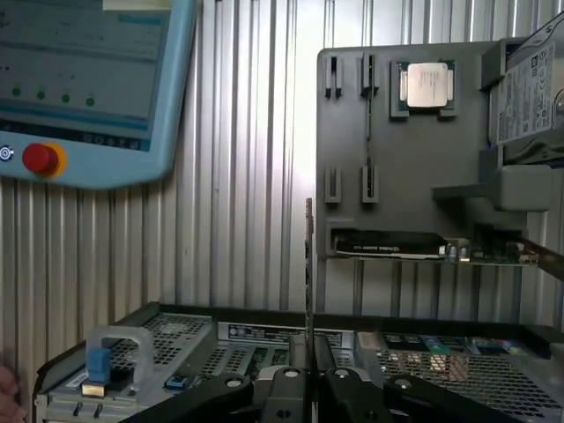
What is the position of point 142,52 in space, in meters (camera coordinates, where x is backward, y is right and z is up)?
(-0.347, -0.140, 0.165)

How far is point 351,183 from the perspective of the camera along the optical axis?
358mm

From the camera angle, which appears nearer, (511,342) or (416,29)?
(511,342)

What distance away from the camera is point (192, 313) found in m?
0.377

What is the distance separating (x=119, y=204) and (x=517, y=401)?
0.397 m

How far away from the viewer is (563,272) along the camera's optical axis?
0.781ft

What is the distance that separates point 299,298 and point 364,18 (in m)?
0.302

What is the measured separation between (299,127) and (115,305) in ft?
0.934

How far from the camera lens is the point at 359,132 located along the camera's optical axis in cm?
35.6

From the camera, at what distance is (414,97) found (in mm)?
337

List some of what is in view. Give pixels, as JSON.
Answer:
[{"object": "ram", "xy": [308, 265]}]

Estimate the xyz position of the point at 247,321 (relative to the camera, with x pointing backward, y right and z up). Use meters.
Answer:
(-0.365, -0.036, -0.111)

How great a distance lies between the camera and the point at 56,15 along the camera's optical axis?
360 mm

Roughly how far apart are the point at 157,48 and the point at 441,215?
0.331m

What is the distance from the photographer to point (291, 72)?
1.200ft

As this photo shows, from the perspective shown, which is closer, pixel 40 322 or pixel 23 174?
pixel 23 174

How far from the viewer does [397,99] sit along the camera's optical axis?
1.130 feet
